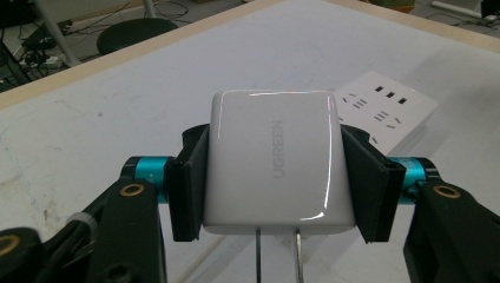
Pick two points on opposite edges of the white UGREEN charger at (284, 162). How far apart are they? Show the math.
Real size ≈ 4.8 cm
Endpoints: (209, 162), (344, 162)
Apparent size = 344 − 209 = 135 px
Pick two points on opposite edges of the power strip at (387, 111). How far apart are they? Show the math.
Real size ≈ 8.6 cm
Endpoints: (350, 83), (416, 132)
Apparent size = √((416 − 350)² + (132 − 83)²) = 82 px
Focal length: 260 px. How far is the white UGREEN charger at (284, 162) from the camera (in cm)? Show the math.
Distance from the camera = focal length × real size / apparent size = 260 × 4.8 / 135 = 9.2 cm
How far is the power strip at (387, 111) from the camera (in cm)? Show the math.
Distance from the camera = focal length × real size / apparent size = 260 × 8.6 / 82 = 27.3 cm
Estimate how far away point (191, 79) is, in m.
0.353
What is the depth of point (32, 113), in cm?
30.3
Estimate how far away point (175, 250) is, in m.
0.196
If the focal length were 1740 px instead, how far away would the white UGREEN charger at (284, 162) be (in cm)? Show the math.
Distance from the camera = focal length × real size / apparent size = 1740 × 4.8 / 135 = 61.9 cm
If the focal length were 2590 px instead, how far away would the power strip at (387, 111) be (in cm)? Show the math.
Distance from the camera = focal length × real size / apparent size = 2590 × 8.6 / 82 = 271.6 cm
